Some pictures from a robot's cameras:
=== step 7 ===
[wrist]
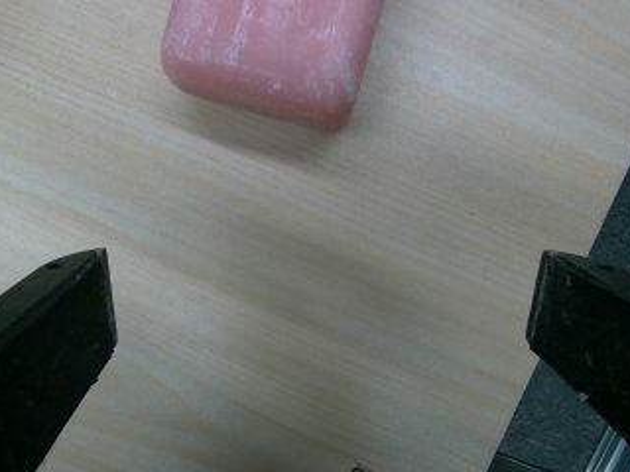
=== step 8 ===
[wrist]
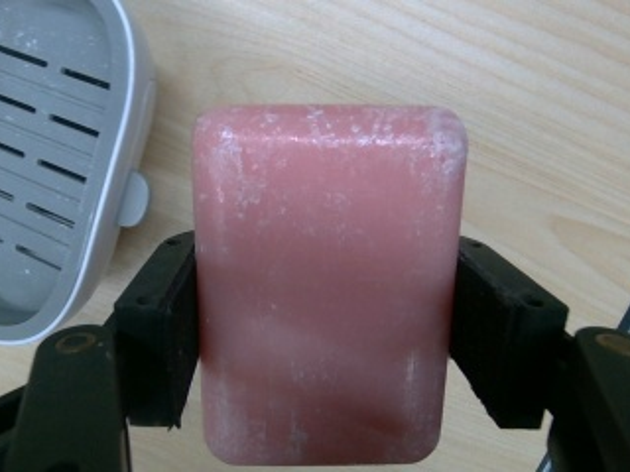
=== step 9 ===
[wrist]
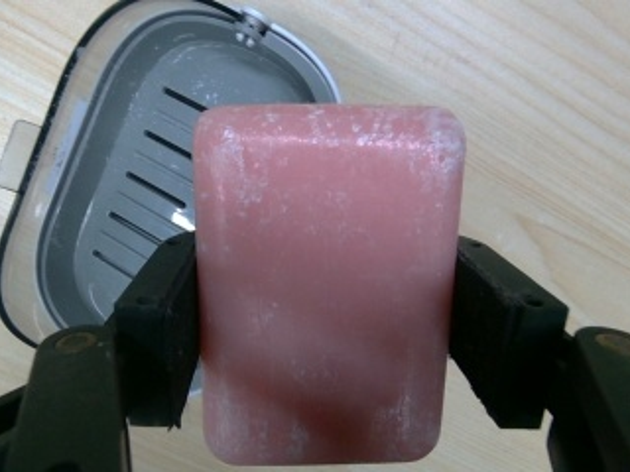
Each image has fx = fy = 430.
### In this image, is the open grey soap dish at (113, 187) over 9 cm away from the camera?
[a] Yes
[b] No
a

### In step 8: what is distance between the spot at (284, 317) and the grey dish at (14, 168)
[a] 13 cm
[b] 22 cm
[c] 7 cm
a

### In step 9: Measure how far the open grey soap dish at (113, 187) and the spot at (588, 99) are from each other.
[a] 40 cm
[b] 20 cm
b

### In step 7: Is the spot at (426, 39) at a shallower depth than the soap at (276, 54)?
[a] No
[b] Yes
a

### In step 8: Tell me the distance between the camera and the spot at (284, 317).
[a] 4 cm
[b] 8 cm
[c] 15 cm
b

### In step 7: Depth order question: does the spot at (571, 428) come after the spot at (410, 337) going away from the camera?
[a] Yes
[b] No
a

